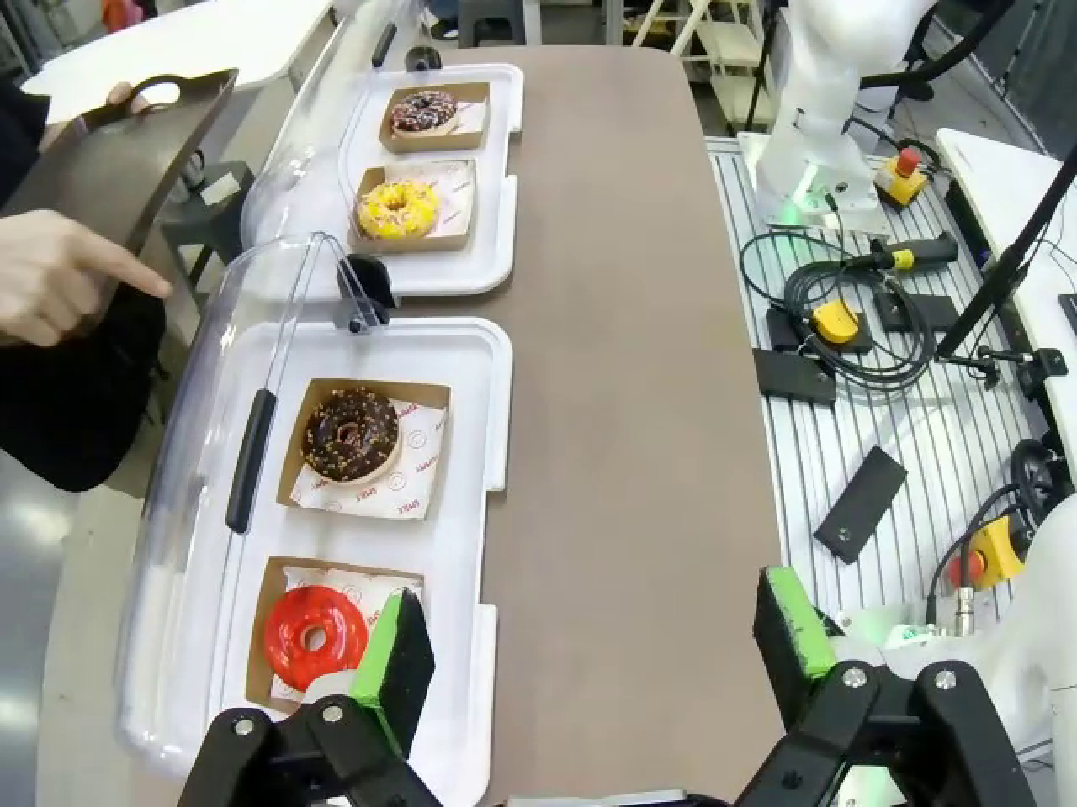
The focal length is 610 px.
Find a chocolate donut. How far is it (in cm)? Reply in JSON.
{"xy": [354, 429], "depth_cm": 53.9}
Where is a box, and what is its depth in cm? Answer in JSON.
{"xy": [477, 91], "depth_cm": 78.5}
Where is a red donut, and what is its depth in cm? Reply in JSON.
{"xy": [308, 609], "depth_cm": 45.8}
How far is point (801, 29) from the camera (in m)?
0.68
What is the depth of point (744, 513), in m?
0.52
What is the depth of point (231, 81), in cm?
54.8
